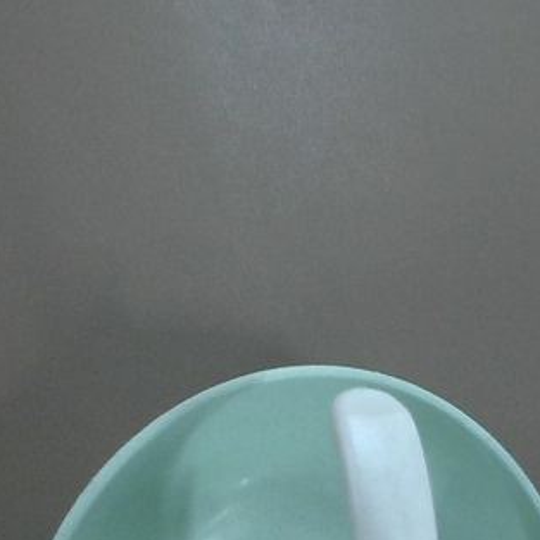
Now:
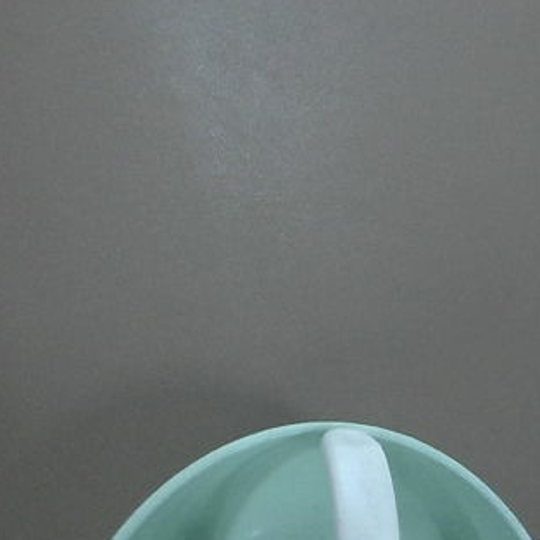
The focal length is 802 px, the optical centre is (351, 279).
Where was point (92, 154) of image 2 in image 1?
[89, 80]
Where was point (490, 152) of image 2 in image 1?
[516, 89]
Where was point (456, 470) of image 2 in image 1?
[460, 421]
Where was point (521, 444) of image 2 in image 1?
[536, 398]
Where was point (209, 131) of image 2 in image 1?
[214, 60]
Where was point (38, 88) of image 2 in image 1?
[34, 10]
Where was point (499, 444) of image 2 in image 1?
[513, 397]
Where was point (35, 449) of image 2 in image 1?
[23, 386]
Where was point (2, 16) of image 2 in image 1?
out of view
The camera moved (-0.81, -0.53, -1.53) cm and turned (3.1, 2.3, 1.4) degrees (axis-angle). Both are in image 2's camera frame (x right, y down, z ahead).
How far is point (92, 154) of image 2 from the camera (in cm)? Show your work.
In image 1: (89, 80)
Lens distortion: small
Corrected for the turn = (89, 80) rotated by (-3.1, -2.3, -1.4) degrees = (52, 130)
Shift in x = 52 − 92 = -40 px
Pixels from centre = 52 − 351 = -299 px
Depth = (focal length × move right − pixels from centre × move ahead) / shift = (802 × (-0.81) − (-299) × (-1.53)) / (-40) = (-649.62 − 457.47) / (-40) = -1107.09 / (-40) = 27.7 cm
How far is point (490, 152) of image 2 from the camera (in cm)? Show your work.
In image 1: (516, 89)
Lens distortion: small
Corrected for the turn = (516, 89) rotated by (-3.1, -2.3, -1.4) degrees = (477, 132)
Shift in y = 132 − 152 = -20 px
Pixels from centre = 132 − 279 = -147 px
Depth = (focal length × move down − pixels from centre × move ahead) / shift = (802 × (-0.53) − (-147) × (-1.53)) / (-20) = (-425.06 − 224.91) / (-20) = -649.97 / (-20) = 32.5 cm
